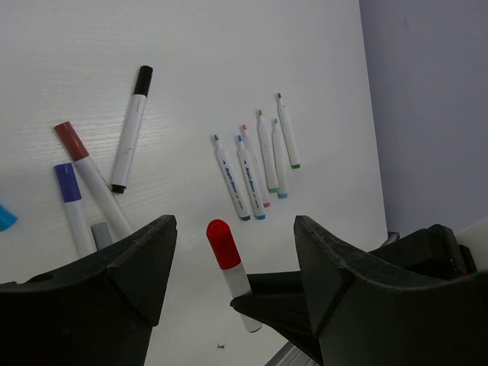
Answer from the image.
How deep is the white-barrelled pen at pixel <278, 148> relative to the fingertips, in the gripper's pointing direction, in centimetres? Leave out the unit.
22.2
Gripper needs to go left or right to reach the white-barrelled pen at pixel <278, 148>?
right
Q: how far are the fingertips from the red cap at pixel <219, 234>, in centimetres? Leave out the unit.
1.3
